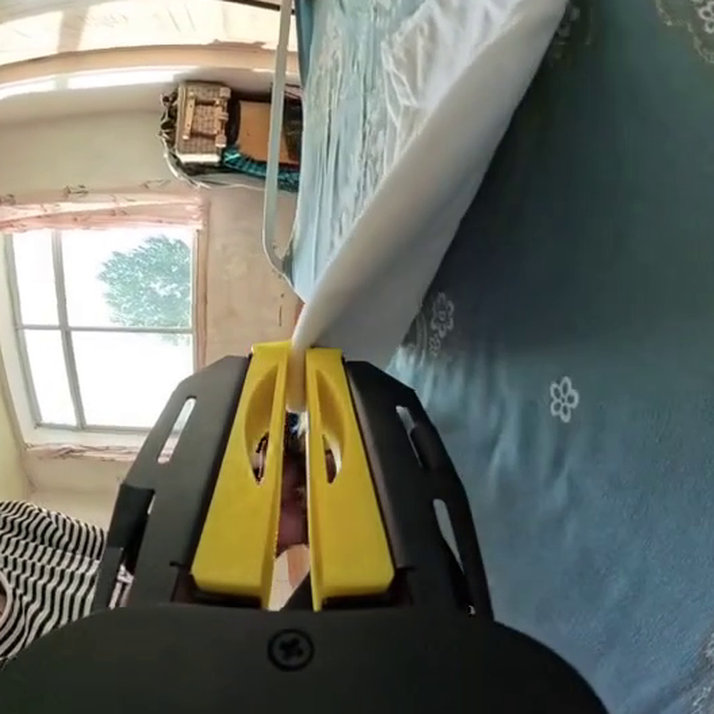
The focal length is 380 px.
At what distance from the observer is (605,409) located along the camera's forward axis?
0.613 ft

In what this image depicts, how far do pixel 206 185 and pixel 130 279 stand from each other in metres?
1.427

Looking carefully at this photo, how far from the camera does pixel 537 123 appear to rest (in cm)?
22.5

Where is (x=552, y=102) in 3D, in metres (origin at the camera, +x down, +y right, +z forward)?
(-0.167, 0.138, 0.207)

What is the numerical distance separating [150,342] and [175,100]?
2.533 meters

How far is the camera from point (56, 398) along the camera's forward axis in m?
3.726

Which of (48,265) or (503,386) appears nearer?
(503,386)

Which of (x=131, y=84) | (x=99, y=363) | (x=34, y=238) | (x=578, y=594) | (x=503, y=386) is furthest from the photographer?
(x=99, y=363)

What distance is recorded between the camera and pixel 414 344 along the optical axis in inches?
15.86

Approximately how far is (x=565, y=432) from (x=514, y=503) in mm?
67

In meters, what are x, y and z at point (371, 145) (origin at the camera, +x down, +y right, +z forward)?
(-0.333, 0.031, 0.553)

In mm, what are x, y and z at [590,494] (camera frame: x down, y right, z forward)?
(75, 134, 188)

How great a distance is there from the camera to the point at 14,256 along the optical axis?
9.373 ft

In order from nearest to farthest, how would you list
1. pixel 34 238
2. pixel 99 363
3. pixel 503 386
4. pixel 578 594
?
pixel 578 594
pixel 503 386
pixel 34 238
pixel 99 363

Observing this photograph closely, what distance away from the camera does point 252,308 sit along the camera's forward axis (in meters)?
3.655

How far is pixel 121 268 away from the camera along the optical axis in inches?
128.33

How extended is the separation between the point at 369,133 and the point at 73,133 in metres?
3.496

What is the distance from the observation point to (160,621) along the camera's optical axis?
4.3 cm

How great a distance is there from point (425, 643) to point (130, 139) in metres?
3.759

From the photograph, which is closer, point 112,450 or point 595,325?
point 595,325

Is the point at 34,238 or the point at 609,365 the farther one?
the point at 34,238

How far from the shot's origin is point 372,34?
51.4cm

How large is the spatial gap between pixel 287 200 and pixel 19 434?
4295 mm
